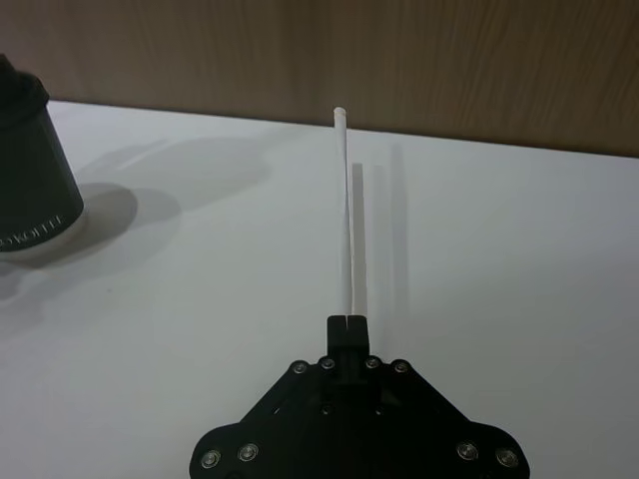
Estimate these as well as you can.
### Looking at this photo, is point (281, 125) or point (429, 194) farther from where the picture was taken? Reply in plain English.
Point (281, 125), by depth.

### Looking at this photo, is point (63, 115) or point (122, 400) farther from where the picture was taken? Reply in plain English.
Point (63, 115), by depth.

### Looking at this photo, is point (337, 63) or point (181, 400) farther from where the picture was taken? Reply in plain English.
Point (337, 63), by depth.

